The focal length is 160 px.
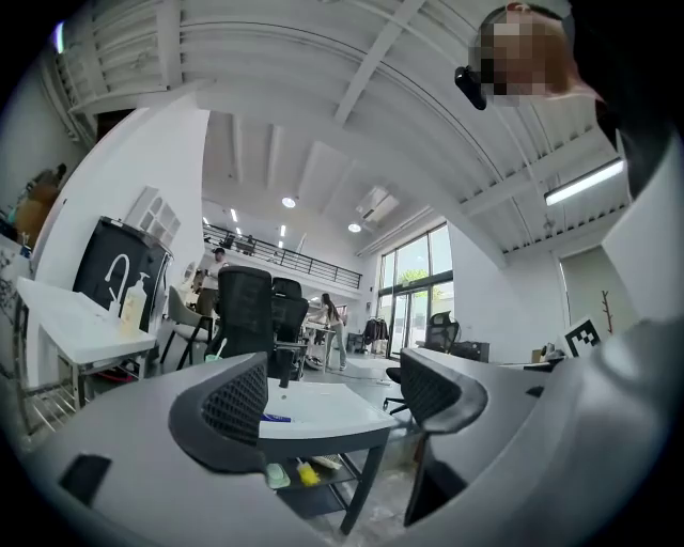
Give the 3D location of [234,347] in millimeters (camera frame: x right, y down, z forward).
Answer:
(-576, 414, 770)

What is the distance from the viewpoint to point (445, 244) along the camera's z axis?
4.275 meters

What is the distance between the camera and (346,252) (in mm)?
7521

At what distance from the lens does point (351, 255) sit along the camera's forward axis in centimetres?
759.8

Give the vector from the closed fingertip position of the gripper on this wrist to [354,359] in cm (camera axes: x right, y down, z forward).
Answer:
(47.1, 241.1, 420.7)

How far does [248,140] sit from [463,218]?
6612mm

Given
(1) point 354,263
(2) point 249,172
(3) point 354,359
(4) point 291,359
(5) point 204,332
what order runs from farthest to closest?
1. (1) point 354,263
2. (2) point 249,172
3. (3) point 354,359
4. (5) point 204,332
5. (4) point 291,359

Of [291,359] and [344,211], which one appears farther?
[344,211]

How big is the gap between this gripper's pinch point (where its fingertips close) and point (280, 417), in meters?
0.502

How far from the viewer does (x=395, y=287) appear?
5.771 meters

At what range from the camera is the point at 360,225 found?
671.0cm

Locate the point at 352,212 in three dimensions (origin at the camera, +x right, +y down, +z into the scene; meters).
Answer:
(0.587, -2.518, 6.286)

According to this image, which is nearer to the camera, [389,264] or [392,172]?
[392,172]

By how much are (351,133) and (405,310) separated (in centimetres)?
512.4

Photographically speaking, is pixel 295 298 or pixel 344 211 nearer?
pixel 295 298

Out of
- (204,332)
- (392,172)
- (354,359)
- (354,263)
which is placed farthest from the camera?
(354,263)

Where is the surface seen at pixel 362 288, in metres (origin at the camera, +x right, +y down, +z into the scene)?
(1.146, 0.684, 7.273)

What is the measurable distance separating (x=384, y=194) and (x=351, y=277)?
385.6 centimetres

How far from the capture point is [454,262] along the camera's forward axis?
11.756 ft

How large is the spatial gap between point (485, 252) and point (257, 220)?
7.519 meters

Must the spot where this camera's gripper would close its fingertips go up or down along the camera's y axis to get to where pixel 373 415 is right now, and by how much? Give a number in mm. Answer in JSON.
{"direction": "down", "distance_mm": 474}

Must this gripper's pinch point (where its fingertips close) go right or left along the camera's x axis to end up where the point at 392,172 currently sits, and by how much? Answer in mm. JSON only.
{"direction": "right", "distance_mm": 550}

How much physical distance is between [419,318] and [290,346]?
468.7 centimetres

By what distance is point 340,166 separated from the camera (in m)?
4.782

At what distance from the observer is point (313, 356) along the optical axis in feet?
9.988

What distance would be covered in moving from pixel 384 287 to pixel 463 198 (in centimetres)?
504.5

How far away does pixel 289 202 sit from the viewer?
549.3 cm
